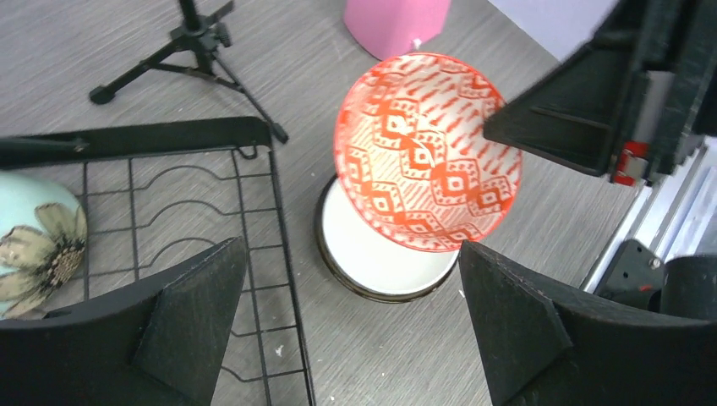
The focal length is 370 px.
Q: How far forward along the tool axis does the dish rack at (188, 172) sit relative to the gripper's fingertips?
A: about 0.172 m
Q: sideways offset the dish rack at (188, 172) vs gripper
A: left 0.164 m
